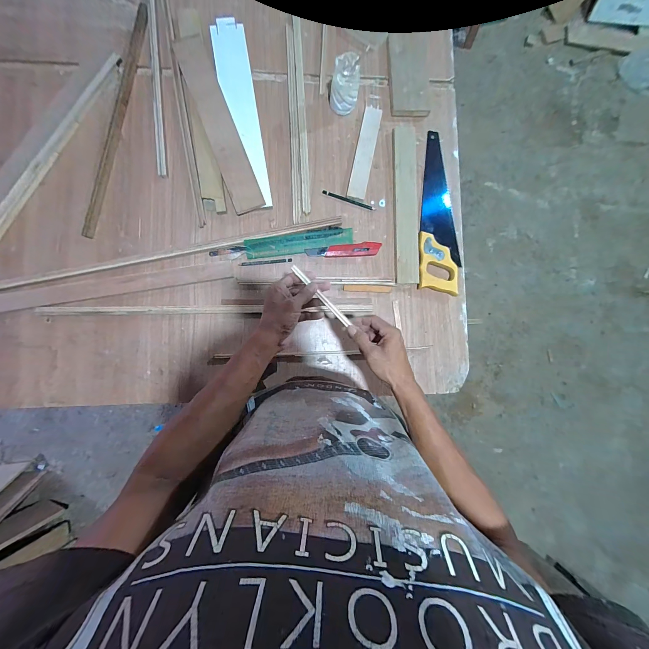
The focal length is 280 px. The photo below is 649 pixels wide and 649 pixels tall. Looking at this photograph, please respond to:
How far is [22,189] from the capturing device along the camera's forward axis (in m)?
0.62

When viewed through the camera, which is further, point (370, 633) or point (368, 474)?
point (368, 474)

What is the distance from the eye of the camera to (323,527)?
196mm

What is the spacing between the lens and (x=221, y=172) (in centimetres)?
65.2

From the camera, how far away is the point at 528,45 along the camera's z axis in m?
1.52

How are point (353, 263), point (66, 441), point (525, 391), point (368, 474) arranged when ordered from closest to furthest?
point (368, 474), point (353, 263), point (66, 441), point (525, 391)

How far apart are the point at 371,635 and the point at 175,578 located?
0.11m

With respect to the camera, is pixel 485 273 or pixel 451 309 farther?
pixel 485 273

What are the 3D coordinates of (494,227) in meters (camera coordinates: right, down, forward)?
(0.889, -0.507, 1.483)

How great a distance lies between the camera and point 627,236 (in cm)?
150.1

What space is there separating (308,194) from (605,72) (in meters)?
2.04

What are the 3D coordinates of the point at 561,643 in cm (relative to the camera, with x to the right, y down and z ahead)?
(14.0, 18.8, 16.7)

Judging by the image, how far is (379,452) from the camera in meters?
0.30

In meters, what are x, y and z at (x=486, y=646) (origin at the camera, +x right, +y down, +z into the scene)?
(0.084, 0.168, 0.148)

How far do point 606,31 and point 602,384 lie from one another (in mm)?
1886

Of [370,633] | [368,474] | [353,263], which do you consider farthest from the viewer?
[353,263]

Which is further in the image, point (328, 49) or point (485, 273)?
point (485, 273)

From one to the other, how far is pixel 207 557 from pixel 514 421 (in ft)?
5.61

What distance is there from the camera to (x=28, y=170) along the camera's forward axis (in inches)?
24.57

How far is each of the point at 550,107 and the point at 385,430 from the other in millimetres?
2066

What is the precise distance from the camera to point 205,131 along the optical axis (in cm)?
65.1

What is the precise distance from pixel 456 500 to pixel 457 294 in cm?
45.3

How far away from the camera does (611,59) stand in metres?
1.52
